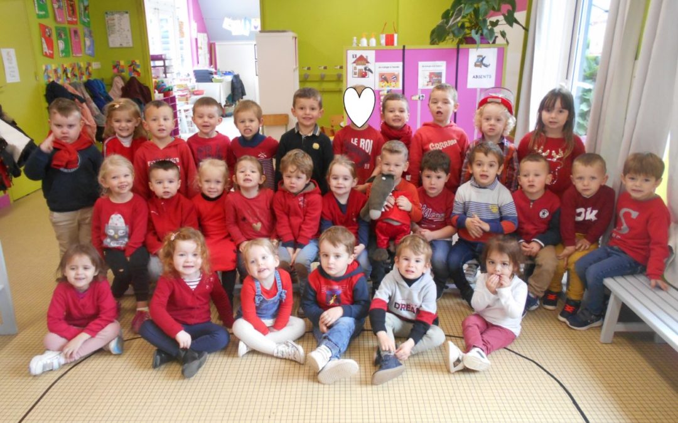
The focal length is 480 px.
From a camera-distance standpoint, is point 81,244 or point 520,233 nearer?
point 81,244

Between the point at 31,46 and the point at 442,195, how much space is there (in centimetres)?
420

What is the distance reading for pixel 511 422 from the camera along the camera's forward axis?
1668mm

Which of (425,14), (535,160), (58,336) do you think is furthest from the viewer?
(425,14)

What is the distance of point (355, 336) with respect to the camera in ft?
7.01

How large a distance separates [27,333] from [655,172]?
293 cm

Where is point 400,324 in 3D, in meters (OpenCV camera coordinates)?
(0.27, 0.49, 2.10)

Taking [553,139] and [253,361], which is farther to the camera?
[553,139]

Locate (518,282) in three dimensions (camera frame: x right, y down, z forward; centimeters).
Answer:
(77, 30, 207)

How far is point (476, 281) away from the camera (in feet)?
7.99

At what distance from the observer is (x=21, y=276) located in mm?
2816

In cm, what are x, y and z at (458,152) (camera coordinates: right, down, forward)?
(66, -33, 267)

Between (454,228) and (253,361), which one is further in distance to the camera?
(454,228)

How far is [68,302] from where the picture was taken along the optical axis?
2.03 m

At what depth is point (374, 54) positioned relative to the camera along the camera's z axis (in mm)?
3840

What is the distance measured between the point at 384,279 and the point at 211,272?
0.76m

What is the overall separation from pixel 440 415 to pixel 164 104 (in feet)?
6.69

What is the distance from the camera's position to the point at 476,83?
3891mm

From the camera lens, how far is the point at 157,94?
6270mm

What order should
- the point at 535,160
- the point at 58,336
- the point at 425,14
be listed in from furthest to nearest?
the point at 425,14 → the point at 535,160 → the point at 58,336

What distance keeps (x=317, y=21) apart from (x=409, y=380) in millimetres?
4817

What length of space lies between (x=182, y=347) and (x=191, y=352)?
0.04 m

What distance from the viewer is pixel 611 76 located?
8.20 ft
